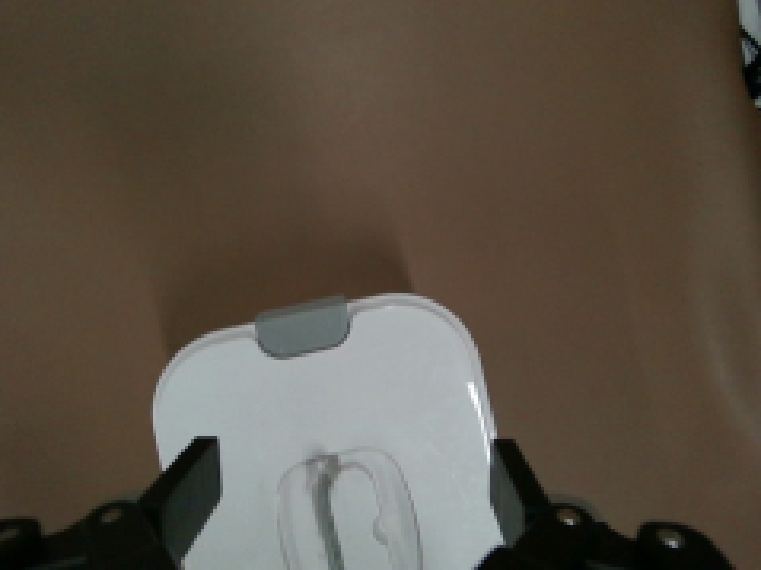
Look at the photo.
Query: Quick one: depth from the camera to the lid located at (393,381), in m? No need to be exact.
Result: 0.33 m
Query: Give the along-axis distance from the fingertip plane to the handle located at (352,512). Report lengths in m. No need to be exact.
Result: 0.16 m
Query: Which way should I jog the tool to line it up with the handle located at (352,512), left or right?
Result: Left
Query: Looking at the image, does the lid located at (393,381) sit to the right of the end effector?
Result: Yes
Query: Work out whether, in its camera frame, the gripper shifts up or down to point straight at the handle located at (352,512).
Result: Down
